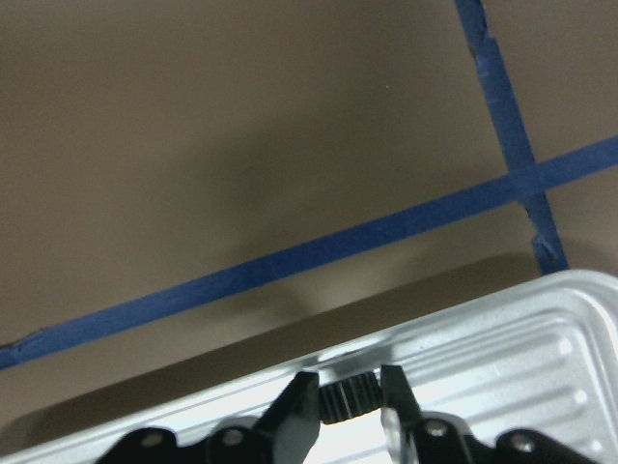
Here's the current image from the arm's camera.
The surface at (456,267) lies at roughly 6.5in from the camera.
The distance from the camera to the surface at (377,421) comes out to 4.8in.
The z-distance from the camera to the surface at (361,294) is 6.5in.
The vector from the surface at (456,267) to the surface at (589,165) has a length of 2.4in.
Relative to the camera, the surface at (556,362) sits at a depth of 6.4in.
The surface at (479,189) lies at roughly 6.4in from the camera.
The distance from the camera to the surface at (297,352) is 6.6in.
